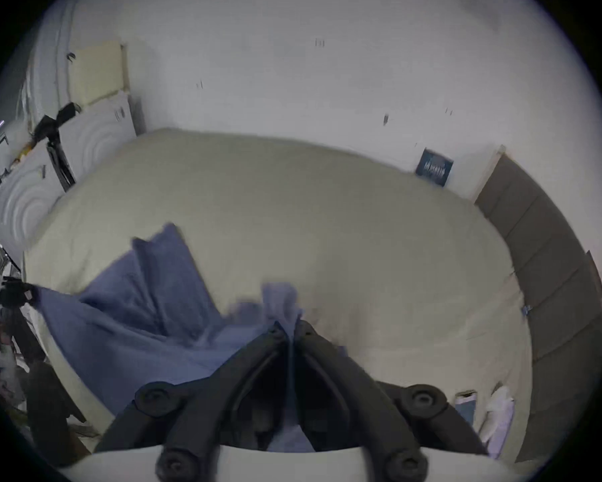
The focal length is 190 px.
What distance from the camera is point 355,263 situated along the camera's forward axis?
36.6 centimetres

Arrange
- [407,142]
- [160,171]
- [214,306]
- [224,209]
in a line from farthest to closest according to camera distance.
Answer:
1. [407,142]
2. [160,171]
3. [224,209]
4. [214,306]

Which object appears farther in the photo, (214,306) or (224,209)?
(224,209)

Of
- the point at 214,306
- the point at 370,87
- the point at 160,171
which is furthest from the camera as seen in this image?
the point at 370,87

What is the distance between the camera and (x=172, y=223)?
1.200 ft

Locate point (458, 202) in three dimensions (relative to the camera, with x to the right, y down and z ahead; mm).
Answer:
(686, -164, 629)

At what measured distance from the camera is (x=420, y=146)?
698 millimetres

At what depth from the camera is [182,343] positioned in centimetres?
21.6

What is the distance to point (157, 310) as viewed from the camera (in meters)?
0.232

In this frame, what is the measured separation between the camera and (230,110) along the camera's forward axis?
0.796 metres

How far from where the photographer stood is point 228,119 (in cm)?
83.5

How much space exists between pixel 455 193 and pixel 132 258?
1.201 meters

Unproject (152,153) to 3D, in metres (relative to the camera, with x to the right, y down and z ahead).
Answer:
(-0.681, -0.401, 0.633)

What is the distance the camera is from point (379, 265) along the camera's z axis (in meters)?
0.366

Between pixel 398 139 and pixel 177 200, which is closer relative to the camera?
pixel 177 200

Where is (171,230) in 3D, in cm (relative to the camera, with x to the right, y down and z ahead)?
(-28.0, -2.3, 34.9)

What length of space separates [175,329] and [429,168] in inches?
42.81

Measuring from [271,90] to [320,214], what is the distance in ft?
2.294

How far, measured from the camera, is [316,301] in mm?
305

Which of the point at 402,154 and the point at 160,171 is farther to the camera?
the point at 402,154

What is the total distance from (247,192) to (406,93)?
0.769 metres

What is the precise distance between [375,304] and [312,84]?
2.822 feet

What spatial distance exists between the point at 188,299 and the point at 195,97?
1112mm
